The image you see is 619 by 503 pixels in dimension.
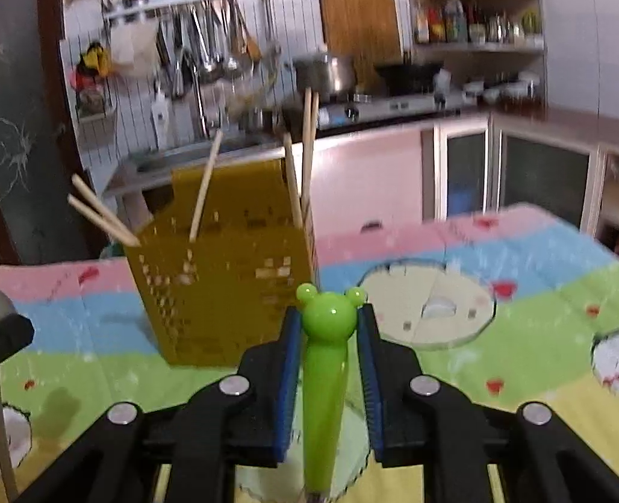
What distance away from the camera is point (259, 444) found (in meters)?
0.066

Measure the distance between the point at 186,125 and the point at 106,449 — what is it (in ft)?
5.336

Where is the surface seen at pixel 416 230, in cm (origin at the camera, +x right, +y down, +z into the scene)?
(14.5, -2.7, 48.8)

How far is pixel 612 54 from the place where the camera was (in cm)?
111.5

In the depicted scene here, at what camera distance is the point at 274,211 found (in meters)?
0.335

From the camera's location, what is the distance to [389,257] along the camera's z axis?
440 millimetres

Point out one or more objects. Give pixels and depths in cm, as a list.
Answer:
- green fork (326, 365): 11.6 cm
- yellow slotted utensil holder (230, 299): 29.0 cm

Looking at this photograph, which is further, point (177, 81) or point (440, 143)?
point (440, 143)

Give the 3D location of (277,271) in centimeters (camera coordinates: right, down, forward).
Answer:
(-2.4, 1.5, 27.7)

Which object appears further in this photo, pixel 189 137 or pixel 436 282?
pixel 189 137

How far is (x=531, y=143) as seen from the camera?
4.110ft

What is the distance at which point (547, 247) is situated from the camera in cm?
38.4

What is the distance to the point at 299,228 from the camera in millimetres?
262

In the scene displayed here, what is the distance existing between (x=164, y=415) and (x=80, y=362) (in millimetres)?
342

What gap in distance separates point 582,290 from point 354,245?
284 mm

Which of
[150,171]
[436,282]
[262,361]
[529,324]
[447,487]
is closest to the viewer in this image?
[447,487]

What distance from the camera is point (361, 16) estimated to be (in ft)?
5.132

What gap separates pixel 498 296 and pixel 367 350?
0.298 m
